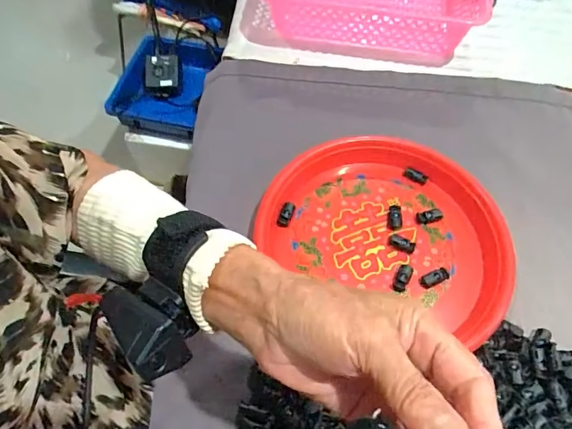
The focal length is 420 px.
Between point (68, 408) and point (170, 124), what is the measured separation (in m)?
0.665

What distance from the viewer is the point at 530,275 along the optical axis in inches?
18.04

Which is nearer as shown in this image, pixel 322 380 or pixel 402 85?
pixel 322 380

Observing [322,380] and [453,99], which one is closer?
[322,380]

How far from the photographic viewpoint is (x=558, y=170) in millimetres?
505

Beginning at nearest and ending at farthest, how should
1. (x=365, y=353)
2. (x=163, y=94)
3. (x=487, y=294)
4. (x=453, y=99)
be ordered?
(x=365, y=353) → (x=487, y=294) → (x=453, y=99) → (x=163, y=94)

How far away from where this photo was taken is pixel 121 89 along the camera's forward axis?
937mm

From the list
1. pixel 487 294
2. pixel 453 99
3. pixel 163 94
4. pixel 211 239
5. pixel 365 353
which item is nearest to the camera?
pixel 365 353

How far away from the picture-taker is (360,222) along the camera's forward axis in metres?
0.466

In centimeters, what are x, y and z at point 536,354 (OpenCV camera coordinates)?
(22.8, 12.8, 38.3)

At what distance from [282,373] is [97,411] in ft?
0.661

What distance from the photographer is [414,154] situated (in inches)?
19.28

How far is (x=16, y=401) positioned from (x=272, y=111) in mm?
415

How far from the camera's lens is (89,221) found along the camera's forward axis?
29.1cm

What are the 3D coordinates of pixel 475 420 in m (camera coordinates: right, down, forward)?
(0.077, 0.083, 0.170)

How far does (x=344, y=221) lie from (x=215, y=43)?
27.86 inches

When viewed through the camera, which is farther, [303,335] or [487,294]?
[487,294]

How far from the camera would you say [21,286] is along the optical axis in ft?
0.863

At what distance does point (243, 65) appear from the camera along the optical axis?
1.917 ft

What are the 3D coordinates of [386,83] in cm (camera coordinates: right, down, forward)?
(13.7, -17.9, 57.4)

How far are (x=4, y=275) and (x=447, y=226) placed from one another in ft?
1.336

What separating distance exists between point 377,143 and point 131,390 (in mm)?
362

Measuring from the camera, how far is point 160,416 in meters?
0.366
